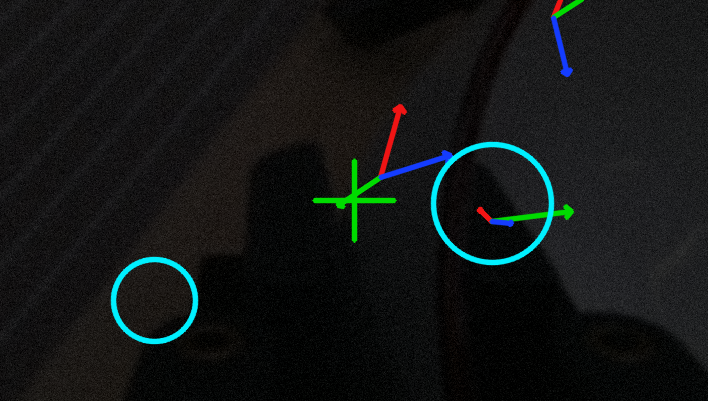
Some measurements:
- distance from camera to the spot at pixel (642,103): 6.0 inches.
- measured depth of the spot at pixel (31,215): 8.7 inches.
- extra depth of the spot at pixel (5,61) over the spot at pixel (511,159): 3.2 inches.
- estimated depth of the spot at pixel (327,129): 10.5 inches.
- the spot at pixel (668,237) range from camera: 6.6 inches.
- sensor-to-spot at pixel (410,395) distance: 2.9 inches.
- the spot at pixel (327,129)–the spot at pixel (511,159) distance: 4.7 inches.
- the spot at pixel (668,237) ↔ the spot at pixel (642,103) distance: 1.2 inches.
